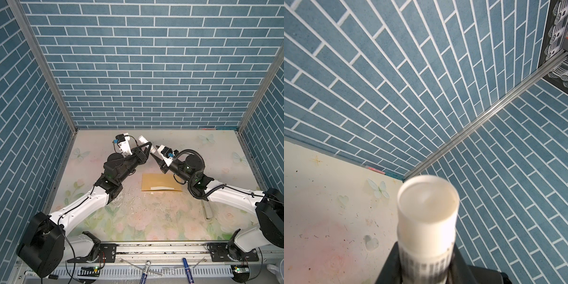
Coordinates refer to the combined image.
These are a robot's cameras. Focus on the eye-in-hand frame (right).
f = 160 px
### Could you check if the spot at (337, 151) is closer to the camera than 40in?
Yes

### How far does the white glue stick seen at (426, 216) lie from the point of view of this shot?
About 2.1in

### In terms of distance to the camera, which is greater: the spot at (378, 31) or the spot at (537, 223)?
The spot at (537, 223)

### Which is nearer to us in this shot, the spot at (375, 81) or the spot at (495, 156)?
The spot at (375, 81)

